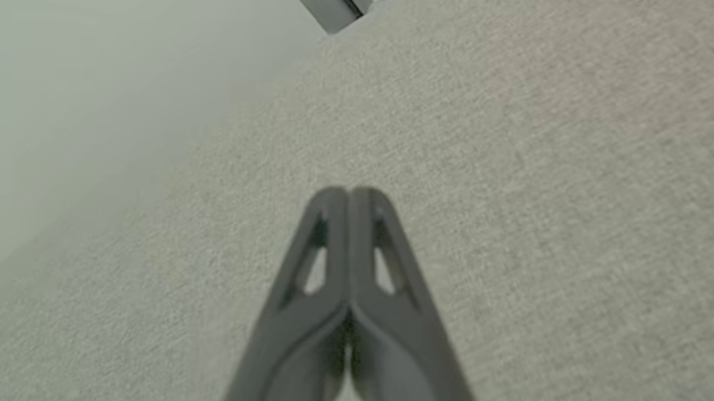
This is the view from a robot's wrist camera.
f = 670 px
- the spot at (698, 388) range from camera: 162mm
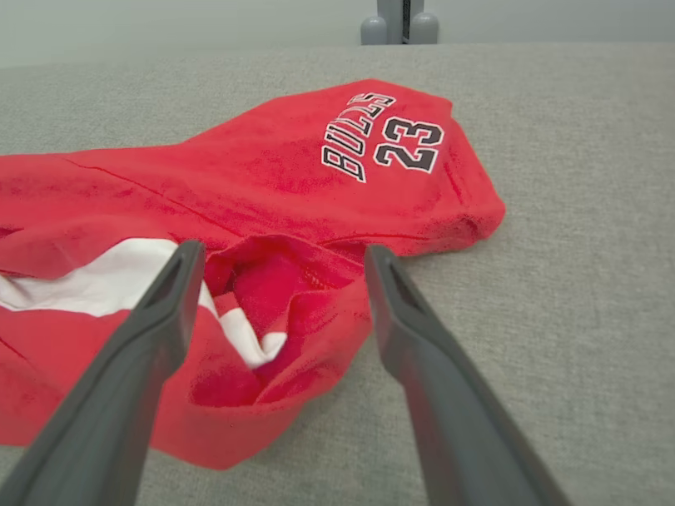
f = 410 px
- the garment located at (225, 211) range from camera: 193mm
